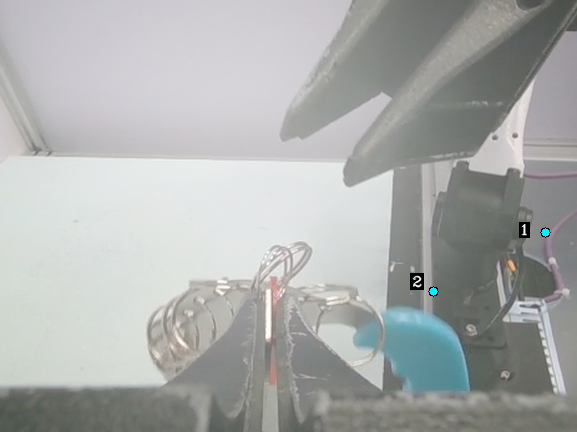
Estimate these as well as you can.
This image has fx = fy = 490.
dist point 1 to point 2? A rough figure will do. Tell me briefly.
Straight line: 19 centimetres.

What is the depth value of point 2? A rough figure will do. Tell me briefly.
55 centimetres, roughly.

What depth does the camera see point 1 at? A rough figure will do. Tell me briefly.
62 centimetres, roughly.

